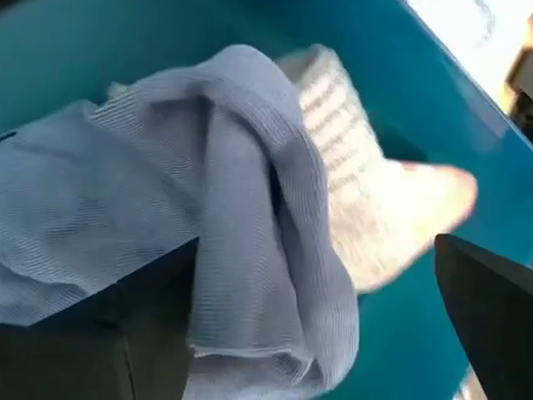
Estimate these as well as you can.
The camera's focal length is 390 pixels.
**Question:** The pale blue-grey cloth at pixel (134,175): how far above or below the gripper axis, as the wrist camera sees it in centimeters? Answer in JSON. Positive means down.
**Answer:** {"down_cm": -1.7}

**Question:** Is the pale blue-grey cloth to your left, gripper-wise? Answer in JSON.
**Answer:** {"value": true}

**Question:** How far forward along the approach axis does the pale blue-grey cloth sit relative to the gripper's fingertips in centimeters? Answer in JSON.
**Answer:** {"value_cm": 1.9}

